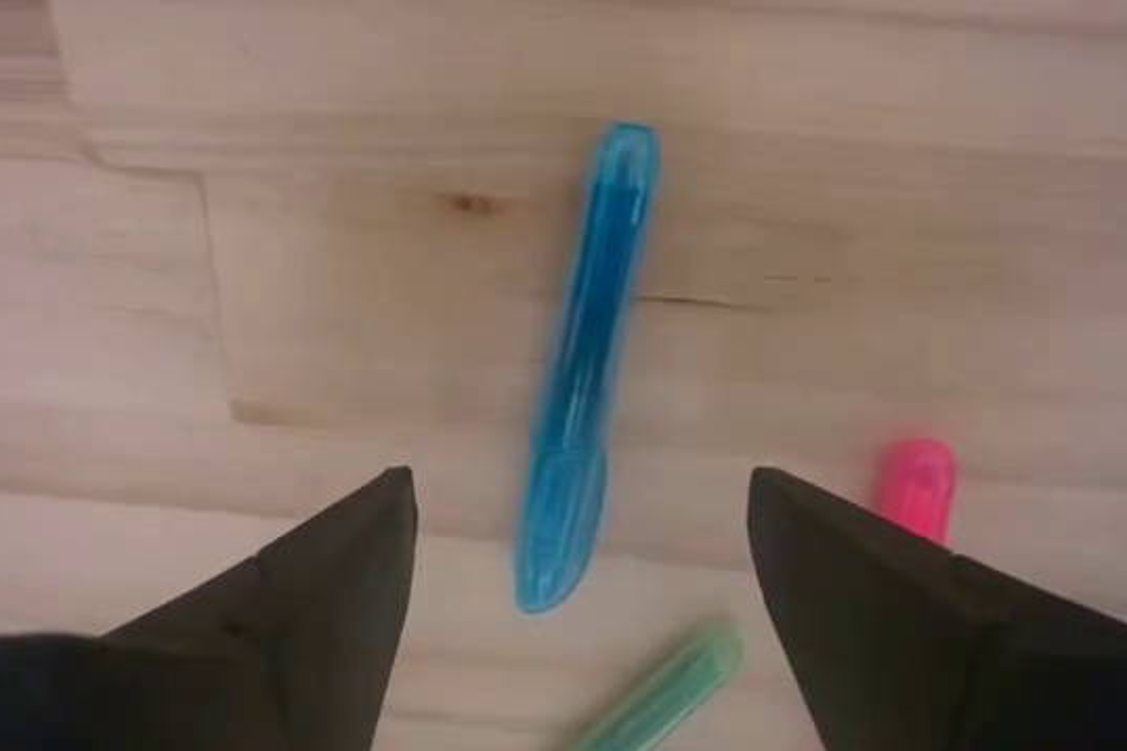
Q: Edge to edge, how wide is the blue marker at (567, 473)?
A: 1.1 centimetres.
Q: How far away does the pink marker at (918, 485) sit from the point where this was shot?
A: 11.8 centimetres.
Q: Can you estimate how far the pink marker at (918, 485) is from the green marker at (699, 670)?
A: 5.8 centimetres.
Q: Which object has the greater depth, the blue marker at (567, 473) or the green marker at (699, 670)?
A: The green marker.
